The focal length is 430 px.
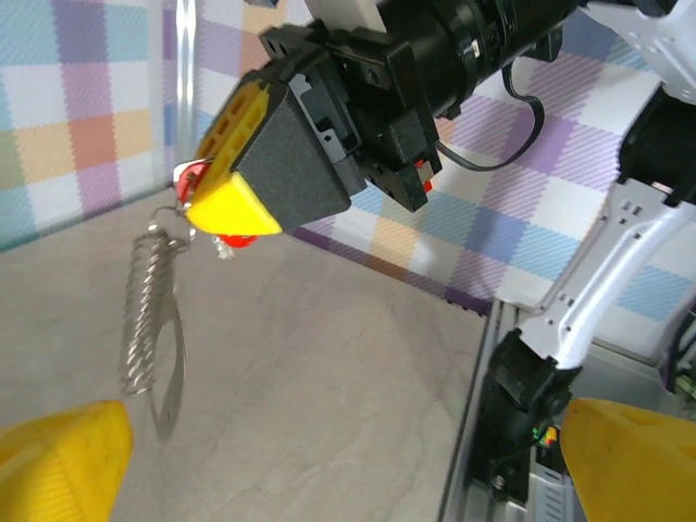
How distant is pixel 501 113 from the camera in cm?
68.6

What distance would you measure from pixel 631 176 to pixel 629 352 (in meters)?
0.484

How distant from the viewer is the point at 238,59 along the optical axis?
829mm

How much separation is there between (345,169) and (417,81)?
0.163ft

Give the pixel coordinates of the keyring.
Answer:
(152, 326)

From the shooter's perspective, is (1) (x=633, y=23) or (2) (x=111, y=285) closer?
(1) (x=633, y=23)

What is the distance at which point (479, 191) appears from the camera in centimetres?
75.1

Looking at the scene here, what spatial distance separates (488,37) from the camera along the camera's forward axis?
0.597 feet

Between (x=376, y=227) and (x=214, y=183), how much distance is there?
0.703 metres

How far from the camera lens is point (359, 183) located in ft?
0.627

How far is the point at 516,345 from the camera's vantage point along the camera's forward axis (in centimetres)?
47.5

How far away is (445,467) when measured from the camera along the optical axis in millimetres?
488

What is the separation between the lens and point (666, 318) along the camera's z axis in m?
0.707

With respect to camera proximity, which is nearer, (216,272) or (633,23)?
(633,23)

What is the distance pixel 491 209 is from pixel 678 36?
1.686 ft

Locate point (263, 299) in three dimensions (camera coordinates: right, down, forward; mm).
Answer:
(-123, 59, 675)

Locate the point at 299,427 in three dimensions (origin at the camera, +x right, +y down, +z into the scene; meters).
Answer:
(-0.049, 0.192, 0.493)

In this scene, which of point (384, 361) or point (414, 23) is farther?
point (384, 361)
